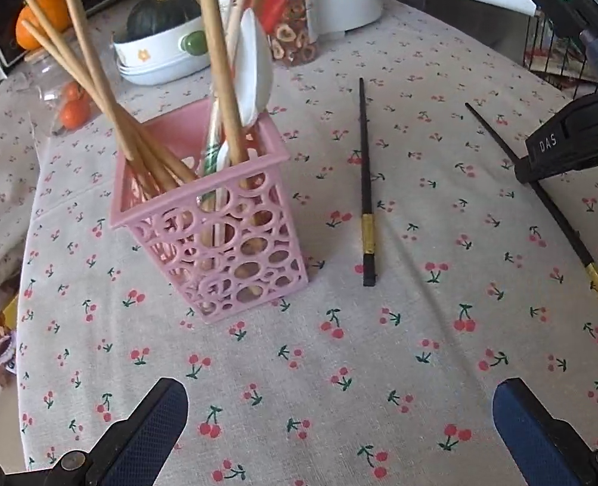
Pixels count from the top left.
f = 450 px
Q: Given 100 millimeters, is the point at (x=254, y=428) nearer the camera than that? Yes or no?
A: No.
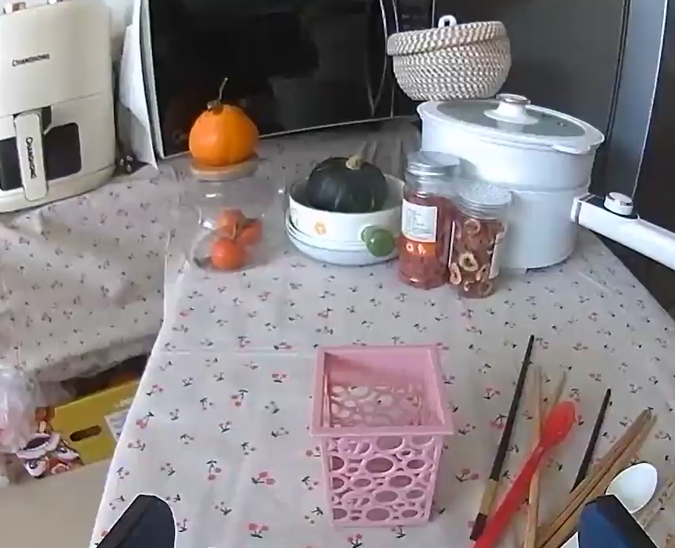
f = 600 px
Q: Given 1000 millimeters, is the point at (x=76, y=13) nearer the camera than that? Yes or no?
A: Yes.
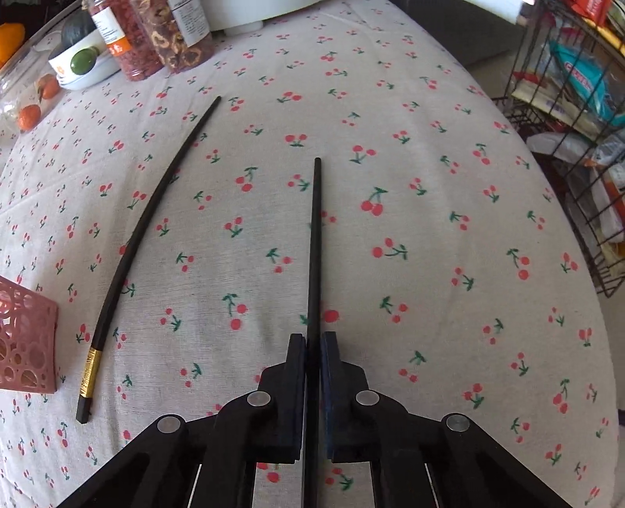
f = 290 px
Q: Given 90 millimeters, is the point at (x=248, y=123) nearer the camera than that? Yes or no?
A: No.
